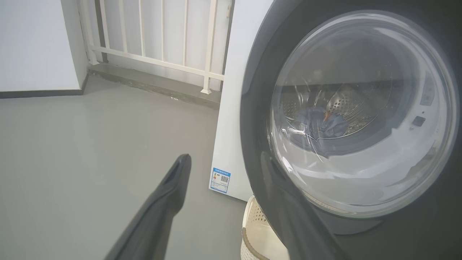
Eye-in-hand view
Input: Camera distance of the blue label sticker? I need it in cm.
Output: The depth is 62.0cm.
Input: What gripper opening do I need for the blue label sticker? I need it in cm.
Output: I'd estimate 6.3cm.
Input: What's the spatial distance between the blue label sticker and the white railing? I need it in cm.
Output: Estimated: 99.6cm.
